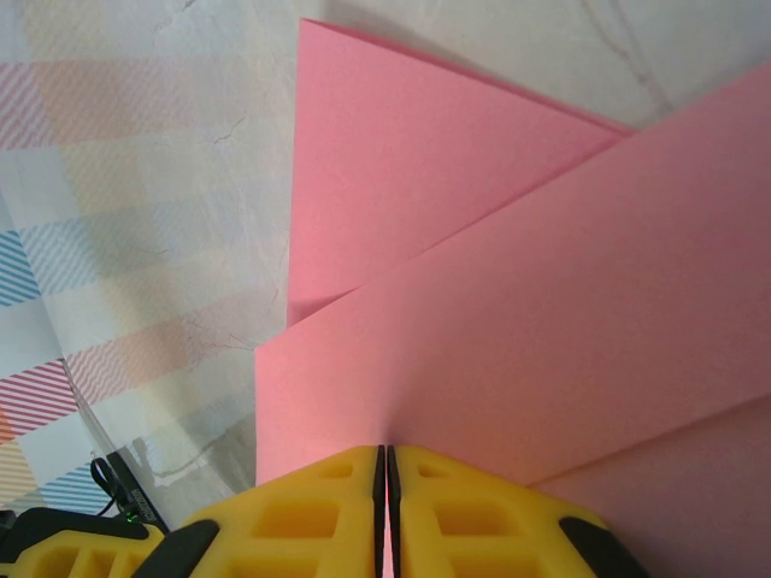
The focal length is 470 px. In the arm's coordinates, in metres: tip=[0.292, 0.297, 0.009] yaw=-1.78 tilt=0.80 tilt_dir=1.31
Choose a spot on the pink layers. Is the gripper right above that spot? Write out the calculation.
Pink layers: at (542, 324)
Where the gripper would land: (398, 460)
Offset right in the picture ≈ 0.026 m
Offset up in the picture ≈ 0.041 m
Picture right, in the arm's axes = (cos(yaw), sin(yaw)) = (cos(-1.78), sin(-1.78)) = (-0.208, -0.978)
Picture up, in the arm's axes = (-sin(yaw), cos(yaw)) = (0.978, -0.208)
Move = offset right · picture right + offset up · picture up = 0.026 · (-0.208, -0.978) + 0.041 · (0.978, -0.208) = (0.035, -0.034) m
New position = tip + move = (0.292, 0.297) + (0.035, -0.034) = (0.327, 0.263) m
Distance to move = √(0.035² + (-0.034)²) = 0.049 m
Lined up (within 0.02 m)? 0.049 ≥ 0.02, so no
